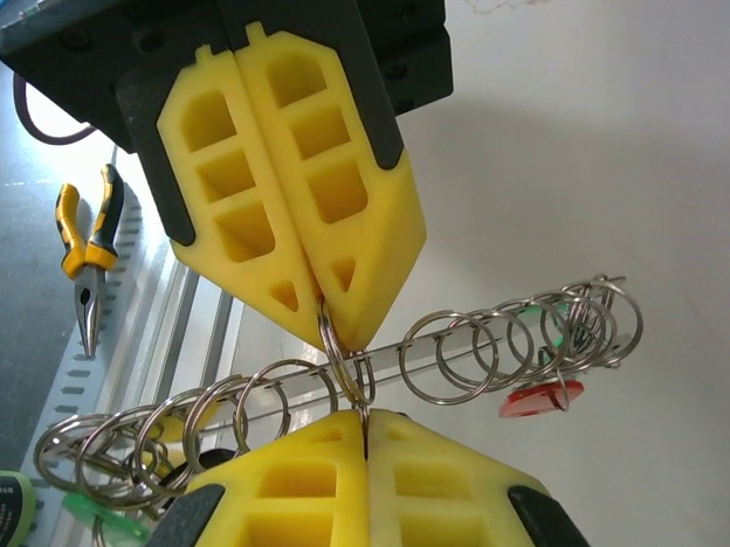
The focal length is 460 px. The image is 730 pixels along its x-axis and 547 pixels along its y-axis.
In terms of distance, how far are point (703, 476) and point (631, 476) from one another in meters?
0.03

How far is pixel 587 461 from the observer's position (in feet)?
0.70

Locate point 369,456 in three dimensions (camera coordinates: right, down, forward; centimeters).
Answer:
(0.1, 2.9, 7.2)

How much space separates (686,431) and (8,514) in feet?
1.13

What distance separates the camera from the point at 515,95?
322 mm

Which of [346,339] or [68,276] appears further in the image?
[68,276]

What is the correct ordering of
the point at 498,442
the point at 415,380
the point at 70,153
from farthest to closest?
the point at 70,153 > the point at 415,380 > the point at 498,442

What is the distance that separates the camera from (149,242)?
0.33 metres

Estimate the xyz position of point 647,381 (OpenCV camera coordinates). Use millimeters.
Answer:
(137, 53, 223)

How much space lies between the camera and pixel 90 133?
0.41m

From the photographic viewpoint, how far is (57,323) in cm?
32.1

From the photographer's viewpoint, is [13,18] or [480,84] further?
[13,18]

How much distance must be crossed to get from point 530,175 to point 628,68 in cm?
11.0

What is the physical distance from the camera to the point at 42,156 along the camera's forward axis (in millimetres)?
413

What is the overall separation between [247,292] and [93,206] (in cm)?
34.3

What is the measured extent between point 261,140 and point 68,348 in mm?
295

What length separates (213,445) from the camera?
25.4 cm

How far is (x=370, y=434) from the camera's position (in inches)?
3.11

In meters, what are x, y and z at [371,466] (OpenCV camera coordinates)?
(0.001, 0.029, 0.069)

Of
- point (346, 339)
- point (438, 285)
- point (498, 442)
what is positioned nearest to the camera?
point (346, 339)

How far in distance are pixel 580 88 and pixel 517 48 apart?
0.200ft

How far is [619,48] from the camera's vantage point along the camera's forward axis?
1.047 ft

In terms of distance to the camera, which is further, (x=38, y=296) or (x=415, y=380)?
(x=38, y=296)
